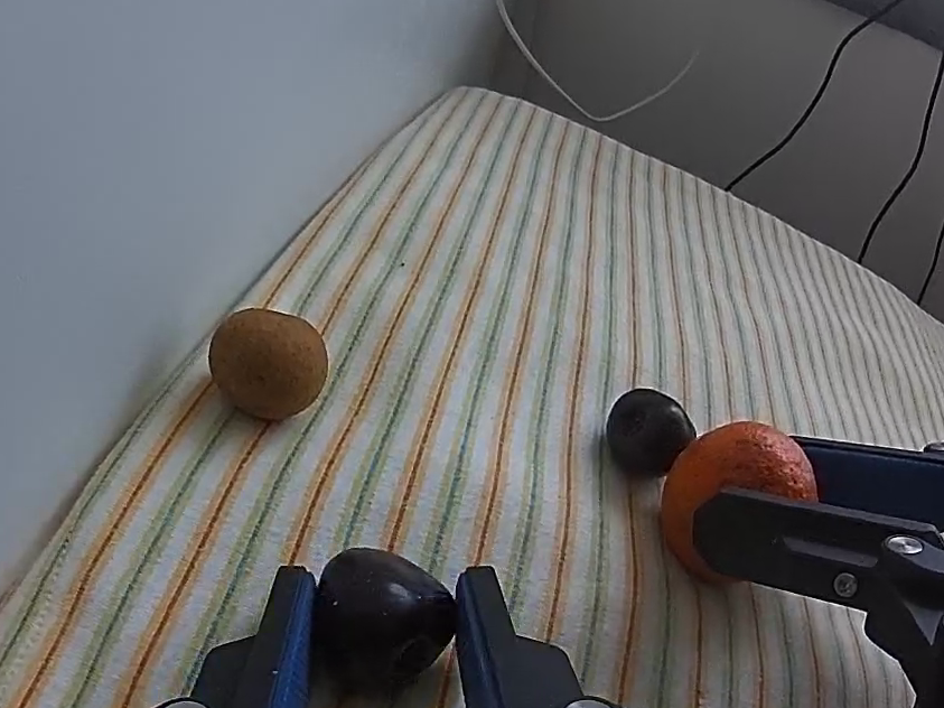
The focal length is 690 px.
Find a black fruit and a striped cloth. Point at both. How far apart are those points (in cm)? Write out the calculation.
Black fruit: at (384, 617), depth: about 11.2 cm
Striped cloth: at (508, 269), depth: about 22.1 cm
Gap in the image plane: about 9.0 cm
Depth gap = 22.1 - 11.2 = 10.9 cm
Straight-line distance = sqrt(gap in the image plane^2 + depth gap^2) = sqrt(9.0^2 + 10.9^2) = 14.1 cm
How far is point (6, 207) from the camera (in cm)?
8.2
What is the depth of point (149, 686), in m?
0.110
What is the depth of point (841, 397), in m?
0.225
